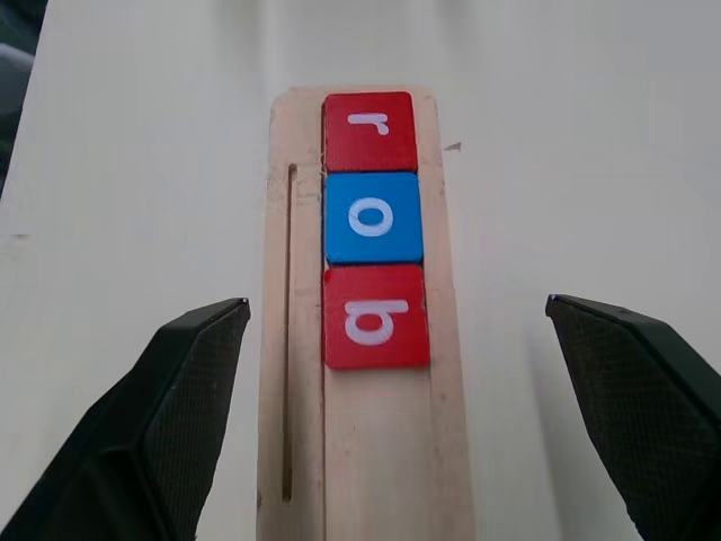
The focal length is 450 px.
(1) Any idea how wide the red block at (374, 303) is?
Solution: ~31 millimetres
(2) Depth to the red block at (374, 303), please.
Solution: ~137 millimetres
